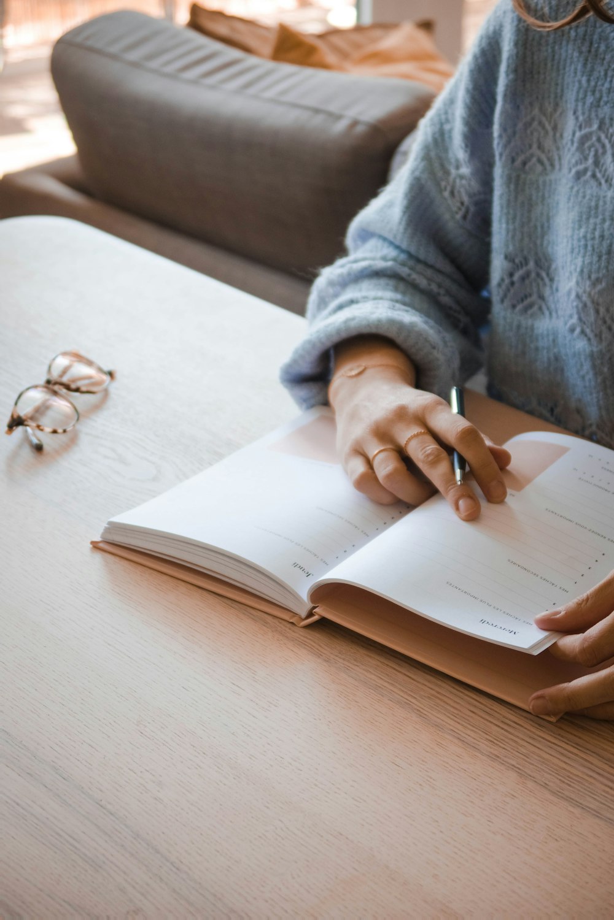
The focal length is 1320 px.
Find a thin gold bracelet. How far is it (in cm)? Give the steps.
Location: (361, 369)
Edge pixels: (332, 375), (408, 368)
Size in pixels = √((408 − 332)² + (375 − 368)²) = 76 px
Real size ≈ 5.9 cm
Depth = focal length × real size ÷ size in pixels = 1320 × 5.9 ÷ 76 = 102.5 cm
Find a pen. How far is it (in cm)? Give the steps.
Location: (455, 454)
Edge pixels: (457, 386), (459, 485)
Size in pixels = √((459 − 457)² + (485 − 386)²) = 99 px
Real size ≈ 7.2 cm
Depth = focal length × real size ÷ size in pixels = 1320 × 7.2 ÷ 99 = 96.0 cm
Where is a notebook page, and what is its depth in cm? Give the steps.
Location: (268, 509)
Edge pixels: (105, 528), (406, 506)
Size in pixels = √((406 − 105)² + (528 − 506)²) = 302 px
Real size ≈ 20.8 cm
Depth = focal length × real size ÷ size in pixels = 1320 × 20.8 ÷ 302 = 90.9 cm
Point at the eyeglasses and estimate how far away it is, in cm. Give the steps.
Location: (53, 397)
Edge pixels: (5, 433), (94, 362)
Size in pixels = √((94 − 5)² + (433 − 362)²) = 114 px
Real size ≈ 9.0 cm
Depth = focal length × real size ÷ size in pixels = 1320 × 9.0 ÷ 114 = 104.2 cm
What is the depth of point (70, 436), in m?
1.029
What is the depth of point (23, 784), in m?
0.762
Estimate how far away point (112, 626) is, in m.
0.849
